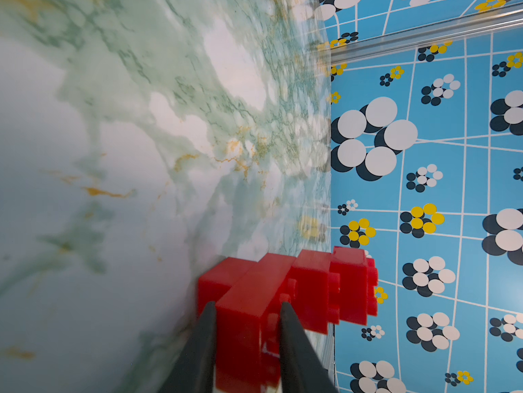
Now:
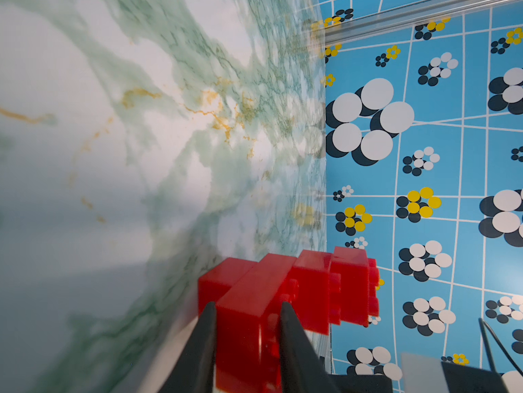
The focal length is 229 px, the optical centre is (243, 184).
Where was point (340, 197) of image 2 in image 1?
[345, 211]
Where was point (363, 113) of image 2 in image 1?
[367, 130]
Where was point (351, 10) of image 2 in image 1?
[356, 33]
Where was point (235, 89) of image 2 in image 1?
[252, 133]
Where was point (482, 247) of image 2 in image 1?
[486, 264]
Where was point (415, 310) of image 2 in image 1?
[419, 325]
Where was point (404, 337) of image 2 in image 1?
[407, 353]
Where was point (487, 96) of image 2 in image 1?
[489, 117]
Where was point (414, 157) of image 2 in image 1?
[417, 174]
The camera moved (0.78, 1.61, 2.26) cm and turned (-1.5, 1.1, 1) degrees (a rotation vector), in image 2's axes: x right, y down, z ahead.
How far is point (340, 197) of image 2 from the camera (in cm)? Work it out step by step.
Same point in image 1: (345, 211)
Lens distortion: small
Without the rotation = (345, 211) rotated by (1.5, -1.1, -1) degrees = (340, 203)
Shift in y = 203 - 197 = 6 px, too small to triangulate
Depth by eye ≈ 66.1 cm
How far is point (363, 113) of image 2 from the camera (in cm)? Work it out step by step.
Same point in image 1: (367, 130)
Lens distortion: small
Without the rotation = (367, 130) rotated by (1.5, -1.1, -1) degrees = (361, 122)
Shift in y = 122 - 113 = 9 px, too small to triangulate
Depth by eye ≈ 62.6 cm
